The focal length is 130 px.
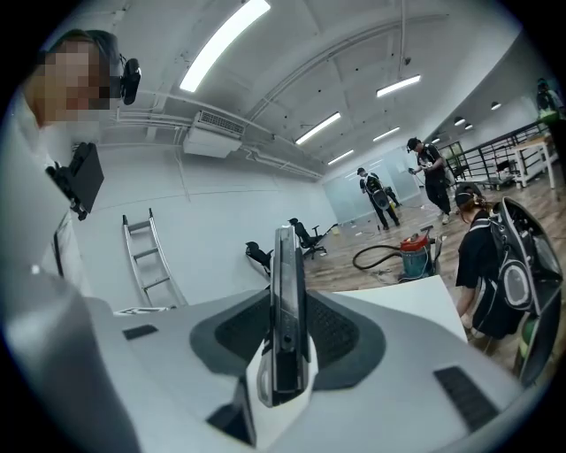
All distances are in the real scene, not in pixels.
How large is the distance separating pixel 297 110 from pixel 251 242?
3528 mm

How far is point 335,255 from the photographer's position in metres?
3.099

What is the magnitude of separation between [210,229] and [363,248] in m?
3.155

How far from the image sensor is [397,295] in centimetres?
28.9

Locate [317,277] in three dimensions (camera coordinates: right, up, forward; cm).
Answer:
(58.5, -103.0, 241.5)

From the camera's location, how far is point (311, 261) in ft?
10.990

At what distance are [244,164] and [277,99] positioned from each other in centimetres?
180.0

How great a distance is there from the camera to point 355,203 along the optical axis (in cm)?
605.0

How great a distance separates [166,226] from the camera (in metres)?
1.570

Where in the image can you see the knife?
(285, 265)

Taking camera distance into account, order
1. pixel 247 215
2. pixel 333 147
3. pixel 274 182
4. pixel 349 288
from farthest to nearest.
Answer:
pixel 333 147
pixel 274 182
pixel 247 215
pixel 349 288

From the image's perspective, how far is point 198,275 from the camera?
5.561ft

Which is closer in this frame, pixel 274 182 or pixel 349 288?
pixel 349 288

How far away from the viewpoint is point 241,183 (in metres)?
3.035

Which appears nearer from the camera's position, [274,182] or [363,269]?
[363,269]

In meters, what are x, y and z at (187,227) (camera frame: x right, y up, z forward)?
(-1.551, -0.066, 1.821)

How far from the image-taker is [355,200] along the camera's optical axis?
601.0 cm

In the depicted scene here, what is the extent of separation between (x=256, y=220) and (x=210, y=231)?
1.109 metres
